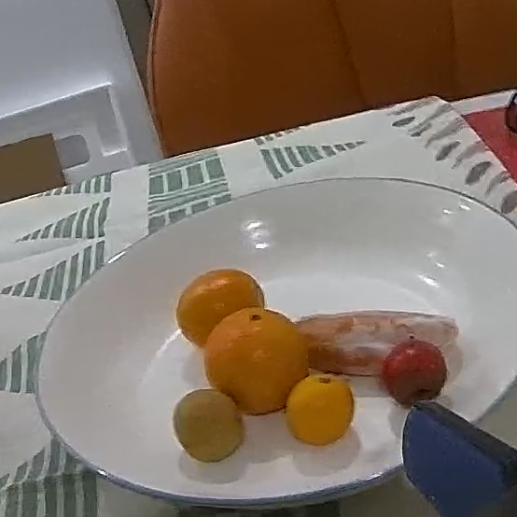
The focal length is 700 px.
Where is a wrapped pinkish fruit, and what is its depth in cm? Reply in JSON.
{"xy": [372, 341], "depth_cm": 25.7}
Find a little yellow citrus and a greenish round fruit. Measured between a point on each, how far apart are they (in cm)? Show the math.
Little yellow citrus: at (318, 408), depth ≈ 23.4 cm
Greenish round fruit: at (206, 425), depth ≈ 24.2 cm
Offset in the image plane ≈ 3.9 cm
Depth offset = 24.2 - 23.4 = 0.8 cm
Straight-line distance = √(offset in the image plane² + depth offset²) = √(3.9² + 0.8²) = 4.0 cm
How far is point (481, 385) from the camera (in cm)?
21.4
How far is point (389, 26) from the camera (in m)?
0.756
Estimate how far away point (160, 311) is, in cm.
33.2
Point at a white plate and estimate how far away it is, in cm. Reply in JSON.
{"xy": [438, 238], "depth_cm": 29.6}
